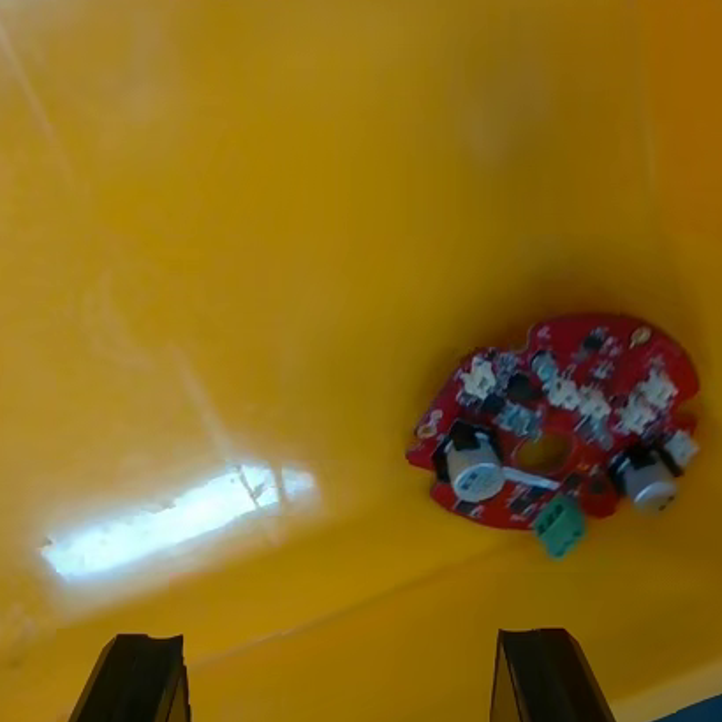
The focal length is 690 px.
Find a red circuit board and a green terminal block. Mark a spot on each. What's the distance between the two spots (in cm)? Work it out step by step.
Red circuit board: pixel (604, 388), depth: about 21.1 cm
Green terminal block: pixel (559, 525), depth: about 23.4 cm
Offset in the image plane: about 4.9 cm
Depth offset = 23.4 - 21.1 = 2.3 cm
Distance = sqrt(offset in the image plane^2 + depth offset^2) = sqrt(4.9^2 + 2.3^2) = 5.4 cm
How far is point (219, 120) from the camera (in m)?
0.172
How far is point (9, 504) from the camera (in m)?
0.209
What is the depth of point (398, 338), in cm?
20.7
